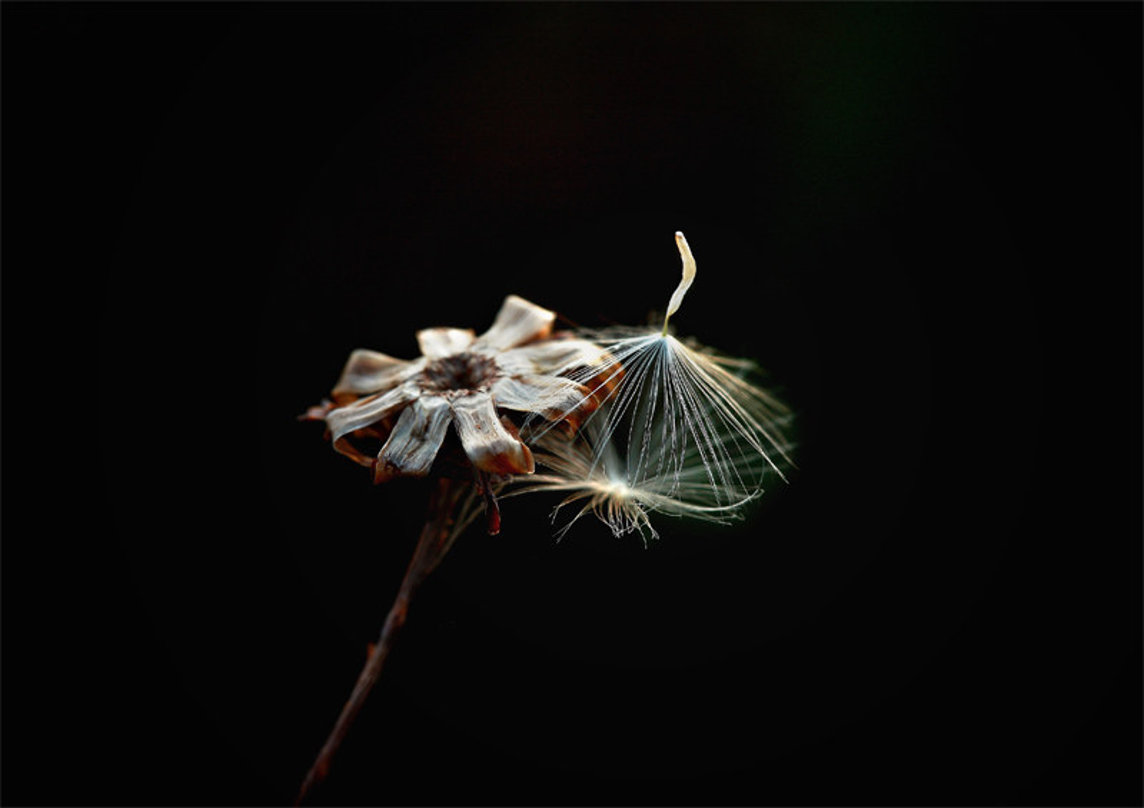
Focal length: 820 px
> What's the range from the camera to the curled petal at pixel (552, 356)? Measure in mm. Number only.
38
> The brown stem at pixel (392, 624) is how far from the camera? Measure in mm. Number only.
39
